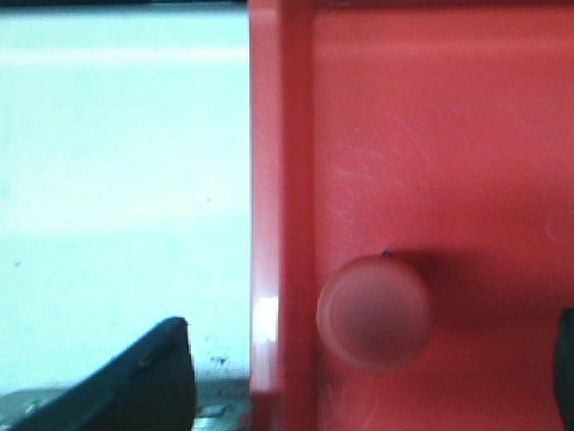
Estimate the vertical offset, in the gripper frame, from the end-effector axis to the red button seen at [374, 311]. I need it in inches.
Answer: down: 1.1 in
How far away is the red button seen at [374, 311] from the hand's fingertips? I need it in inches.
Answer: ~2.8 in
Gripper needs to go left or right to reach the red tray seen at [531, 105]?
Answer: right
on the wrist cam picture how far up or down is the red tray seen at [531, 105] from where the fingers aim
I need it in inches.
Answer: up: 0.6 in
